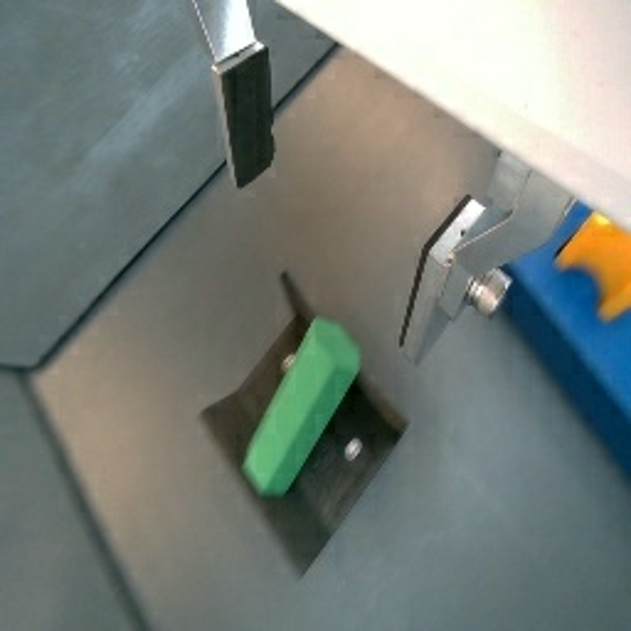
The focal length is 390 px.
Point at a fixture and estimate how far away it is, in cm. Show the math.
Position in the image: (309, 439)
Opposite edges: (274, 395), (328, 425)
Apparent size = sqrt((328 - 274)**2 + (425 - 395)**2) = 62 px
Actual size ~ 4.1 cm
Depth = focal length * actual size / apparent size = 390 * 4.1 / 62 = 25.8 cm
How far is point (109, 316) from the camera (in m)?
0.380
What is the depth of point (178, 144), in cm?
38.1
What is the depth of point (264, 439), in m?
0.278
